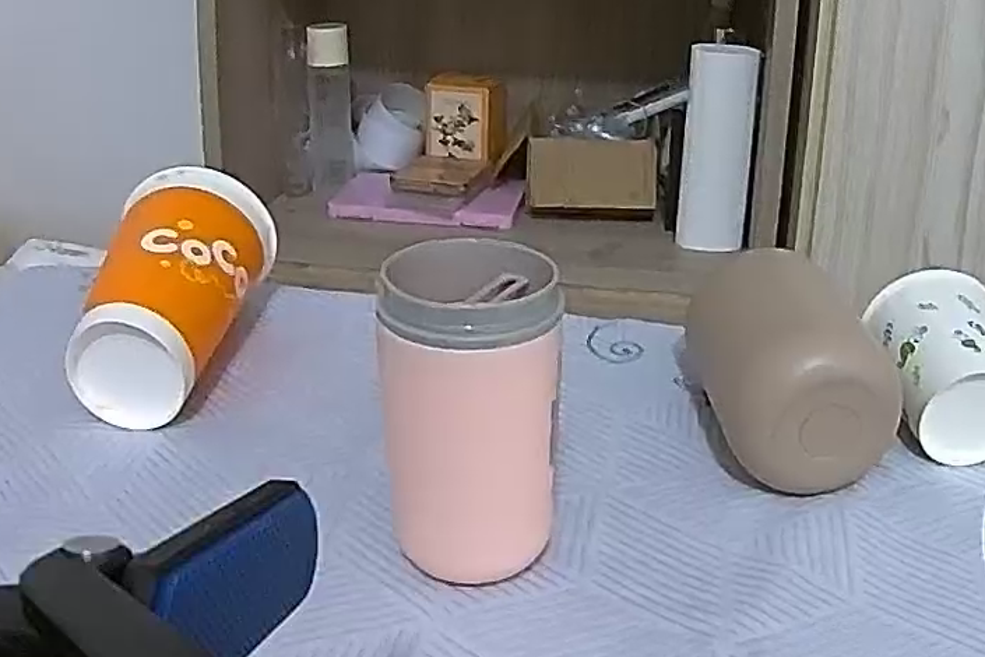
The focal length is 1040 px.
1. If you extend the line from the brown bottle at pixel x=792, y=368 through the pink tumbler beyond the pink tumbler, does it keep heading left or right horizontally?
Left
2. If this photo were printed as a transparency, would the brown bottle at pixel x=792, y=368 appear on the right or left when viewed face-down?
Left
